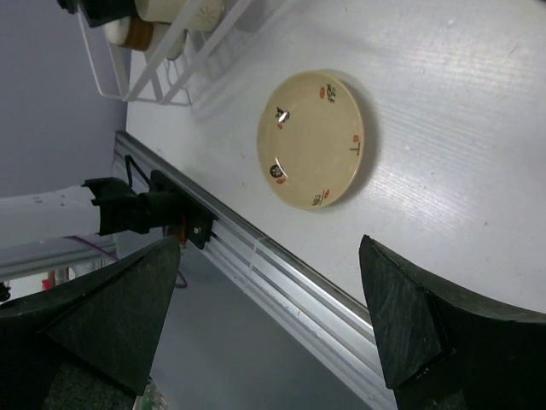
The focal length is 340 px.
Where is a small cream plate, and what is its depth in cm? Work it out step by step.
Position in the image: (311, 127)
Edge pixels: (310, 72), (310, 208)
Apparent size = 208 - 72 = 136 px
Actual size ≈ 15.0 cm
Depth = focal length × actual size / apparent size = 340 × 15.0 / 136 = 37.5 cm
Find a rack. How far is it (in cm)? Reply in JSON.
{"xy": [167, 77], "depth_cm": 57.7}
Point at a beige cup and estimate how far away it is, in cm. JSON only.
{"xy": [154, 14], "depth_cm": 36.4}
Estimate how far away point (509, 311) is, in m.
0.07
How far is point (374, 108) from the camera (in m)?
0.33
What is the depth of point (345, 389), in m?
0.39
